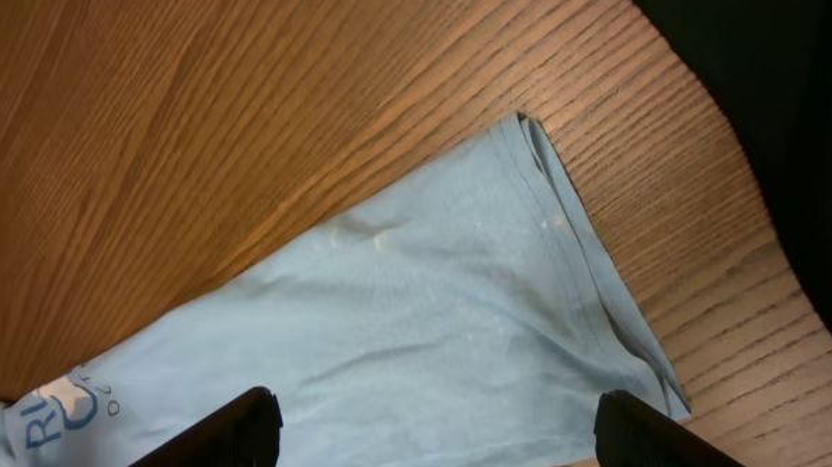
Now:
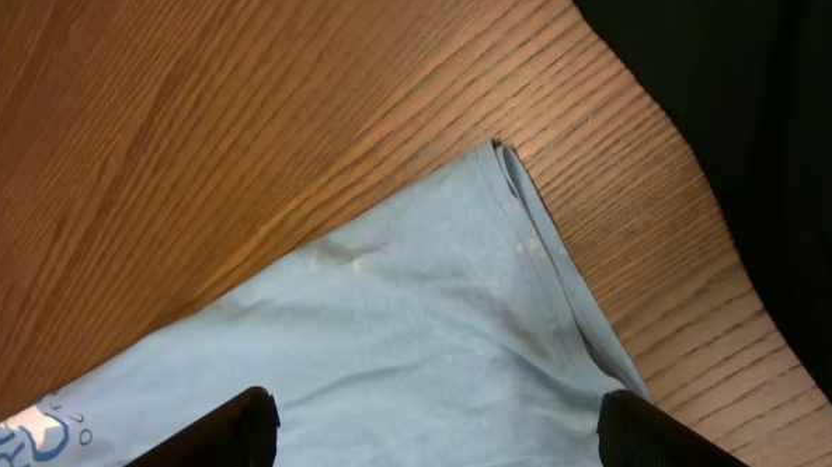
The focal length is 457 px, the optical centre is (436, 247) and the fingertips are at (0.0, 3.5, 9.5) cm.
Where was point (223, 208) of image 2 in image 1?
[243, 184]
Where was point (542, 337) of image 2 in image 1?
[566, 316]
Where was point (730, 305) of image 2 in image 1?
[764, 285]
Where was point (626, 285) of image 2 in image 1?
[654, 264]
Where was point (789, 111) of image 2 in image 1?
out of view
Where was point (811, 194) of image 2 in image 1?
out of view
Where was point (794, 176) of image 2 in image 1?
out of view
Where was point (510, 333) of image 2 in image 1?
[533, 311]
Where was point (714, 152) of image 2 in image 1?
[753, 124]
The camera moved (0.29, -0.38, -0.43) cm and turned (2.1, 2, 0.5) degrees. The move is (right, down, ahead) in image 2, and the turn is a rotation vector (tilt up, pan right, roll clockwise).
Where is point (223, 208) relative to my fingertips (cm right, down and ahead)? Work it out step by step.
Match in image 1: (243, 184)
Lens distortion: small
Corrected for the turn = (243, 184) rotated by (-2.1, -2, -0.5) degrees = (224, 202)
Disparity in y = 202 - 208 = -6 px, too small to triangulate
Depth by eye: about 29.8 cm
Right of the camera = (x - centre x) * depth / focal length = (223 - 436) * 29.8 / 457 = -13.9 cm
Down from the camera = (y - centre y) * depth / focal length = (208 - 247) * 29.8 / 457 = -2.5 cm
Offset = (right, down, depth) - fingertips = (-13.9, -2.5, 29.8) - (0.0, 3.5, 9.5) = (-13.9, -6.0, 20.3) cm
Between the fingers? no
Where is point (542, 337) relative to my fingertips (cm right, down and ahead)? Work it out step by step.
Match in image 1: (566, 316)
Lens distortion: small
Corrected for the turn = (566, 316) rotated by (-2.1, -2, -0.5) degrees = (550, 331)
Disparity in x = 550 - 542 = 8 px, too small to triangulate
Depth by eye: about 23.9 cm
Right of the camera = (x - centre x) * depth / focal length = (542 - 436) * 23.9 / 457 = 5.5 cm
Down from the camera = (y - centre y) * depth / focal length = (337 - 247) * 23.9 / 457 = 4.7 cm
Offset = (right, down, depth) - fingertips = (5.5, 4.7, 23.9) - (0.0, 3.5, 9.5) = (5.5, 1.2, 14.4) cm
Between the fingers? no
